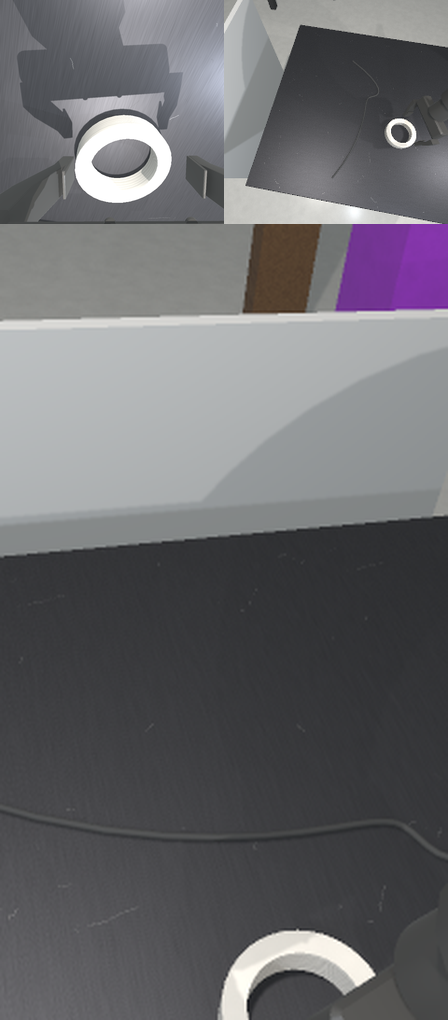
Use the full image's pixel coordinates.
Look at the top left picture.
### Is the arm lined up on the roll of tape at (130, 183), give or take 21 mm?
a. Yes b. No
b. No

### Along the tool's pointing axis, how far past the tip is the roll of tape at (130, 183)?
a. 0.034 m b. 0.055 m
b. 0.055 m

